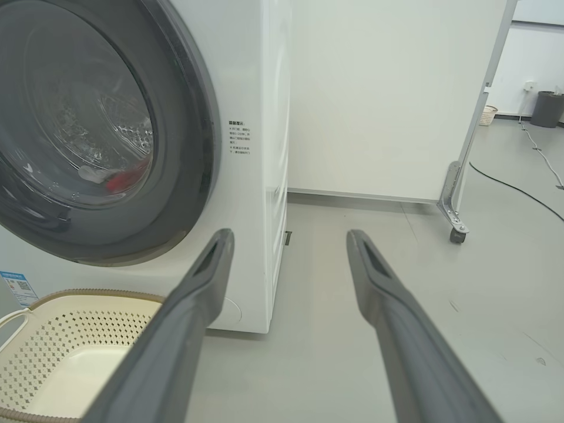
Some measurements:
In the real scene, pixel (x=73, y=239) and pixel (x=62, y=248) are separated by 0.029 m, point to point.
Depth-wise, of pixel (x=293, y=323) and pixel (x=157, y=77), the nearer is pixel (x=157, y=77).
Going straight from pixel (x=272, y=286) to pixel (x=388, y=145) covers 0.584 m.
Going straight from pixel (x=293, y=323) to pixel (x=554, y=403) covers 0.485 m.
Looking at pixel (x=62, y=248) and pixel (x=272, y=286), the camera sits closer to pixel (x=62, y=248).
